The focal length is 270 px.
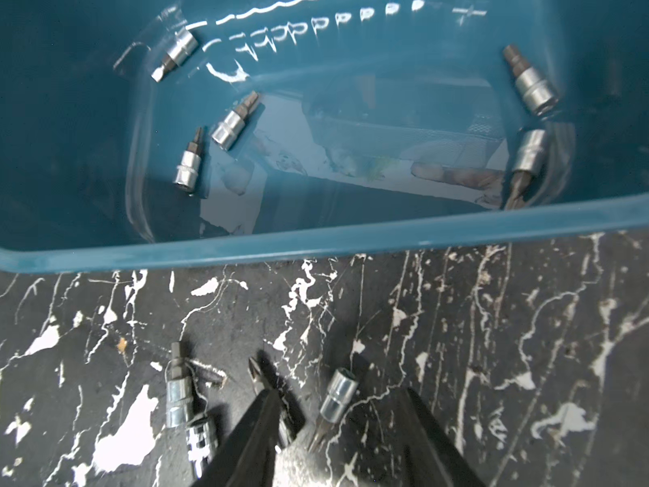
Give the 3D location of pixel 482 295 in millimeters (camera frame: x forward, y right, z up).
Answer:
(115, 69, -21)

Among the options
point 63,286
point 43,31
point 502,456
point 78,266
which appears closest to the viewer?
point 78,266

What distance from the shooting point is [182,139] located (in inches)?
6.47

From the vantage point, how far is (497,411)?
105 mm

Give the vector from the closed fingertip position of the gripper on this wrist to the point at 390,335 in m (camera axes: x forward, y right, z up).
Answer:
(0.025, 0.024, 0.013)

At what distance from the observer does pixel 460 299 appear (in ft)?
0.381

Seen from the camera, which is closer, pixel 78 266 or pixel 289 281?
pixel 78 266

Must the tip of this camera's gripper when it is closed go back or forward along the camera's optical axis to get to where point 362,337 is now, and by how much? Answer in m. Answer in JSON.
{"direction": "forward", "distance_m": 0.027}

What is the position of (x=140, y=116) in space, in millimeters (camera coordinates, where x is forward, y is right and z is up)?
(171, -111, 71)

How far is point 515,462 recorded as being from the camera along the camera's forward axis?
100 millimetres

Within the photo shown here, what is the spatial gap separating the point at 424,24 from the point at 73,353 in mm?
250

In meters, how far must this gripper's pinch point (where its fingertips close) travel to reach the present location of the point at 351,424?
0.030

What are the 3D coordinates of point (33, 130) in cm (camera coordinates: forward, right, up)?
(12.4, -12.5, 4.5)

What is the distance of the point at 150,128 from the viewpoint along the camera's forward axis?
17.1 cm

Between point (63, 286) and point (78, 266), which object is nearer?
point (78, 266)

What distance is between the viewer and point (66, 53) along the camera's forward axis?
0.139 metres

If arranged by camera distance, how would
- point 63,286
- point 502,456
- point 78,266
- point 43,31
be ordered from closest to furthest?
point 78,266 → point 502,456 → point 43,31 → point 63,286

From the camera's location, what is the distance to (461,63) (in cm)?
13.4

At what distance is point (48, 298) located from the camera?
165 mm

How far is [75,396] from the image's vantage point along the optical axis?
0.484 ft

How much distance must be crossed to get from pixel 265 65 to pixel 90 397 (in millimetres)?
192

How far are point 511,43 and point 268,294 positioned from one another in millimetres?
162

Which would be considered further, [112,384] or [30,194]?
[112,384]

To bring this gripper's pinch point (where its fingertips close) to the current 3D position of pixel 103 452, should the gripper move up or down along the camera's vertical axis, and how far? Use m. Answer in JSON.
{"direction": "down", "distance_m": 0.044}

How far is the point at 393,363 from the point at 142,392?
125 mm

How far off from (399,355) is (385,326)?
13 mm

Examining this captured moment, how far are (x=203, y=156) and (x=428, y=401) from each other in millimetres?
162
